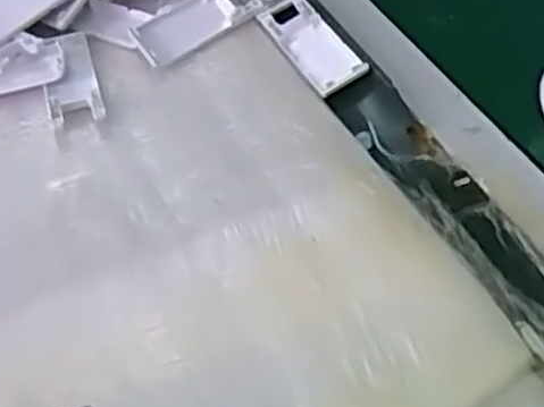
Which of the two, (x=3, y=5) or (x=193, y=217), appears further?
(x=3, y=5)

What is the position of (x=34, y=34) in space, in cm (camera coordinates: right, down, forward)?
(-17.6, -12.5, 60.4)

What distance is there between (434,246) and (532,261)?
2.26 inches

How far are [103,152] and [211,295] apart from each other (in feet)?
0.505

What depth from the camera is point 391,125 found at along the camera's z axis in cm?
56.2

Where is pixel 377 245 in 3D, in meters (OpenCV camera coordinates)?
(0.059, 0.022, 0.476)

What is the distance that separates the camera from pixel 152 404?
16.63 inches

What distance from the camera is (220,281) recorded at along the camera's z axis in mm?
471

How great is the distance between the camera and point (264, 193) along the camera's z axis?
0.506 metres

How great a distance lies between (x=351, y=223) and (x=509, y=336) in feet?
0.346

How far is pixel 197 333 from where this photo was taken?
45.0cm

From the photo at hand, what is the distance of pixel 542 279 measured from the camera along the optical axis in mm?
475

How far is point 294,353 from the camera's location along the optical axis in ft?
1.442

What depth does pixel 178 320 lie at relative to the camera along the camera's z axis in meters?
0.457

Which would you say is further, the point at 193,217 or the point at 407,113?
the point at 407,113

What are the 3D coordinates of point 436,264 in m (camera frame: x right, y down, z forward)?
(0.089, 0.032, 0.464)

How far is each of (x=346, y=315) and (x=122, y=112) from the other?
227mm

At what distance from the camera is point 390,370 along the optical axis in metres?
0.430

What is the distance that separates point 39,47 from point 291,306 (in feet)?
0.945

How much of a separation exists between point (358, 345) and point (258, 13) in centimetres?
30.0
